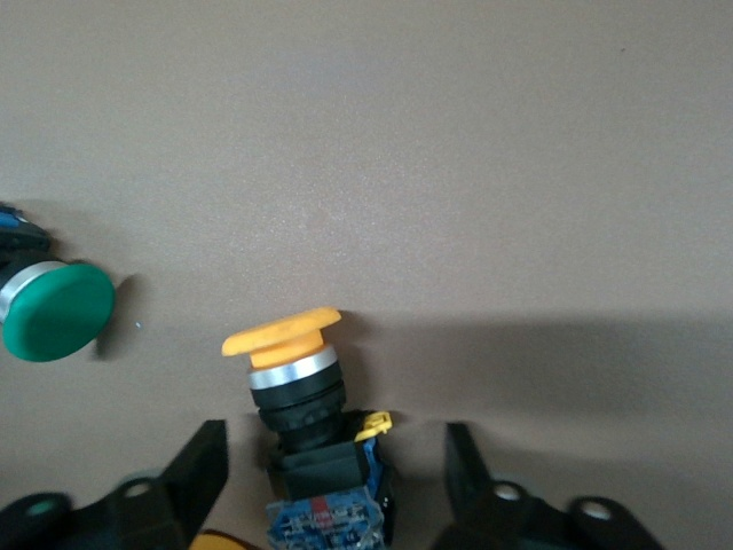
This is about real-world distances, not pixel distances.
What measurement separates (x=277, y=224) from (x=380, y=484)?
0.316 feet

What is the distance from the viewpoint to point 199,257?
0.17m

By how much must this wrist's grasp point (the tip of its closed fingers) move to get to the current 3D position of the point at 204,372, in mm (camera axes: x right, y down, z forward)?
(-52, -23, 4)

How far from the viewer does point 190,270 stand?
17.0cm

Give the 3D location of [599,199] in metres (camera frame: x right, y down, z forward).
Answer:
(0.076, -0.025, 0.145)

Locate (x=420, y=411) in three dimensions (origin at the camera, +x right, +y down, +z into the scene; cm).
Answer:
(1.8, 4.7, 15.4)

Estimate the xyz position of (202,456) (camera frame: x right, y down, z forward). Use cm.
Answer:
(-5.0, 5.3, 13.1)

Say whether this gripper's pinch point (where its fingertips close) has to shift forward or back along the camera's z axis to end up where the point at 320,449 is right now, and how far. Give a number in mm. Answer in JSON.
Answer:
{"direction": "back", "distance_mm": 33}

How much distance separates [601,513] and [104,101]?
0.711 ft

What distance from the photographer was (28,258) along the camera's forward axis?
0.15 m

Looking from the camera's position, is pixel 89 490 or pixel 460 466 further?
pixel 89 490

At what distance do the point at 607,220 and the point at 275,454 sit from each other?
0.428 ft

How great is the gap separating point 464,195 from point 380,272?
1.54 inches

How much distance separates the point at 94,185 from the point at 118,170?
12 millimetres

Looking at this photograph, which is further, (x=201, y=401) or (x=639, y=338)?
(x=201, y=401)

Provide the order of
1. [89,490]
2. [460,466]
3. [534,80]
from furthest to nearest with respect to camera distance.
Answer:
1. [89,490]
2. [534,80]
3. [460,466]

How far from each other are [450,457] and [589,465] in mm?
47

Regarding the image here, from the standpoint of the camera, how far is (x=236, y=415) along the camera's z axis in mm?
166

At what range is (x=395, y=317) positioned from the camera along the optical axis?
0.512 ft

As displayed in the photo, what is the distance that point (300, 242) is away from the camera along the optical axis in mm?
163

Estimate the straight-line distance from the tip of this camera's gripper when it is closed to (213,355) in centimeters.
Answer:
5.7

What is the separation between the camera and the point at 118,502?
4.12 inches

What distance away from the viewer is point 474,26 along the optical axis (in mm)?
153

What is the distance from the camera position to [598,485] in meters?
0.14

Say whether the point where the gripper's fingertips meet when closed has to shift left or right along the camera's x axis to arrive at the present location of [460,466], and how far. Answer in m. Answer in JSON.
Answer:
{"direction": "right", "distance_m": 0.037}

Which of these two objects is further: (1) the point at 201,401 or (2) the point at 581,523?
(1) the point at 201,401

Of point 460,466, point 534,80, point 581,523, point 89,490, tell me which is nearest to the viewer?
point 581,523
